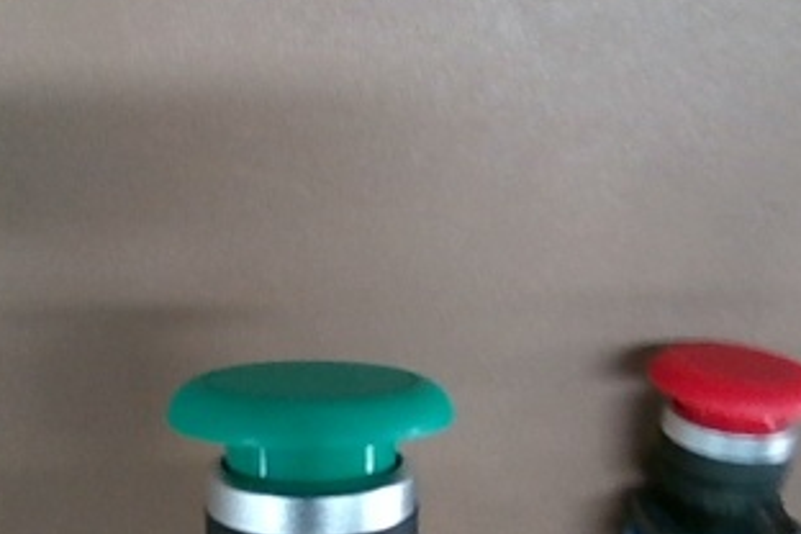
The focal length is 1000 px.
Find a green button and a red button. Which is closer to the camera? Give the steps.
Green button: pixel (311, 412), depth ≈ 12.8 cm
Red button: pixel (735, 386), depth ≈ 21.4 cm
Compare the depths: 12.8 < 21.4
Closer: green button
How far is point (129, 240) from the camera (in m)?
0.222
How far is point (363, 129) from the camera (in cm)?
21.8
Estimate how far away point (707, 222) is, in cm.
22.8
